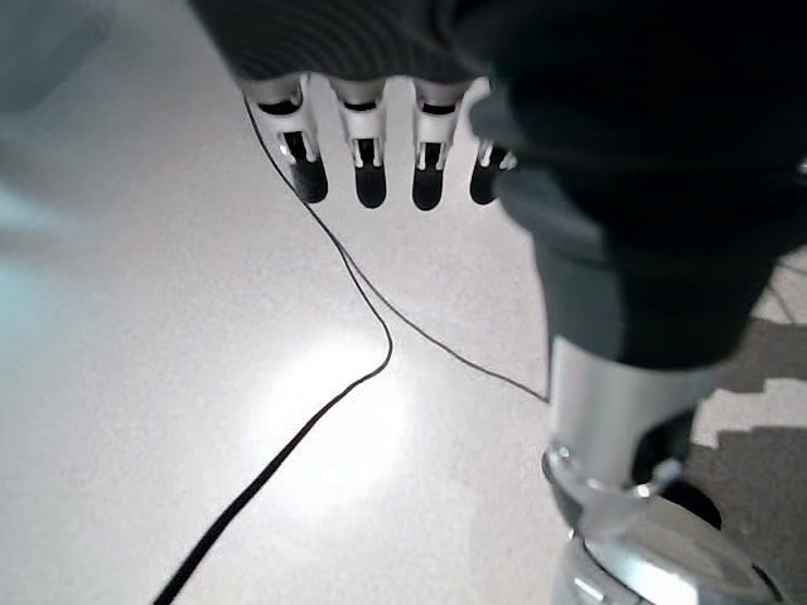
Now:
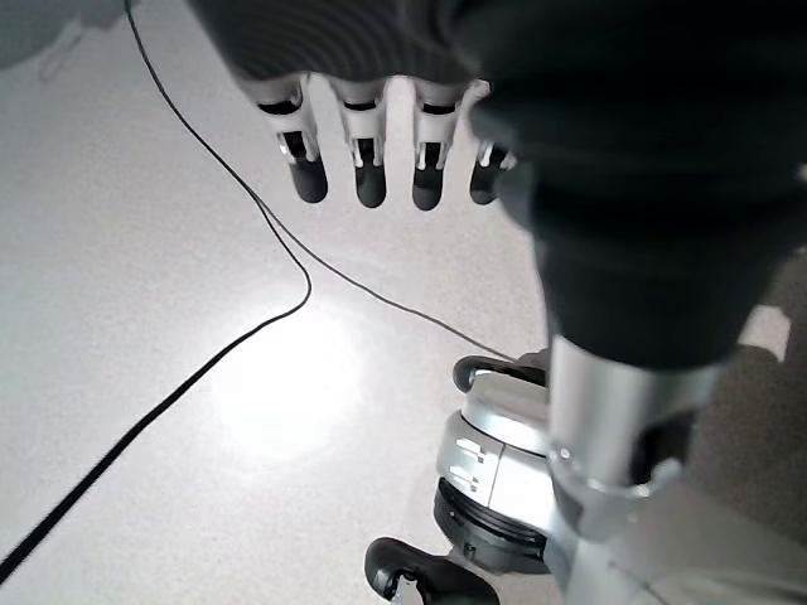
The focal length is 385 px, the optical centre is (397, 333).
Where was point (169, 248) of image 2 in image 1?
[249, 290]
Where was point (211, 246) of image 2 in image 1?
[289, 290]
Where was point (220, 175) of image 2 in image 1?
[305, 222]
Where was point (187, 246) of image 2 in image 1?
[266, 288]
